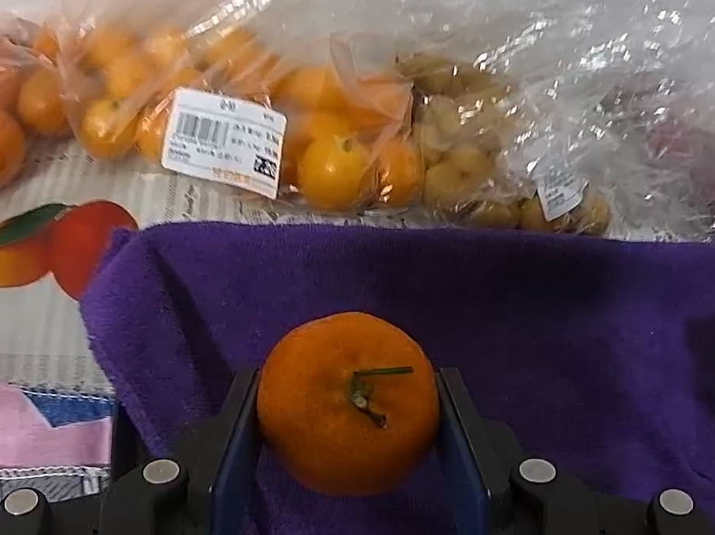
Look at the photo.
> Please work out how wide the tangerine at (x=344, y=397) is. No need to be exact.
0.04 metres
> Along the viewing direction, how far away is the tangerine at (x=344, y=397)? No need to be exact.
0.09 metres
